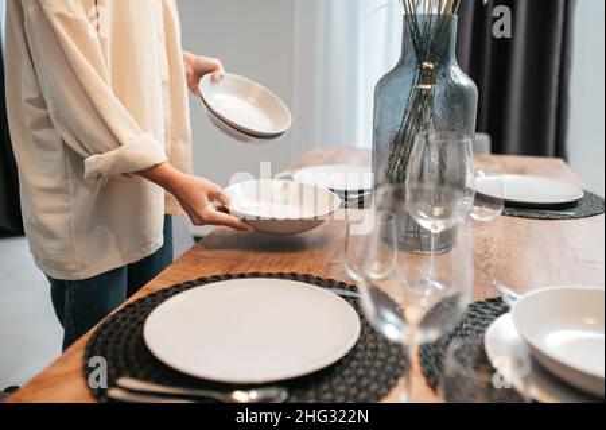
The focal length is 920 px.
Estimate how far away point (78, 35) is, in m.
1.360
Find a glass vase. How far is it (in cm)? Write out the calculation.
Position in the image: (422, 107)
Opposite edges: (400, 244), (435, 15)
Size in the image = √((435 - 400)² + (244 - 15)²) = 232 px
Real size ≈ 35.7 cm
Distance = focal length × real size / size in the image = 920 × 35.7 / 232 = 141.6 cm
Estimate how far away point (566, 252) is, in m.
1.409
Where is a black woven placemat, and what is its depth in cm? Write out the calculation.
Position in the image: (313, 388)
Opposite edges: (89, 340), (404, 367)
Size in the image = √((404 - 89)² + (367 - 340)²) = 316 px
Real size ≈ 35.1 cm
Distance = focal length × real size / size in the image = 920 × 35.1 / 316 = 102.2 cm
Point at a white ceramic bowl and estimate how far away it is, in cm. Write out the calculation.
Position in the image: (282, 205)
Opposite edges: (230, 204), (338, 208)
Size in the image = √((338 - 230)² + (208 - 204)²) = 108 px
Real size ≈ 18.3 cm
Distance = focal length × real size / size in the image = 920 × 18.3 / 108 = 155.9 cm
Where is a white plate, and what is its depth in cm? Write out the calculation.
Position in the image: (251, 330)
Opposite edges: (143, 333), (358, 328)
Size in the image = √((358 - 143)² + (333 - 328)²) = 215 px
Real size ≈ 25.4 cm
Distance = focal length × real size / size in the image = 920 × 25.4 / 215 = 108.7 cm
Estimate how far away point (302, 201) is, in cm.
158.4
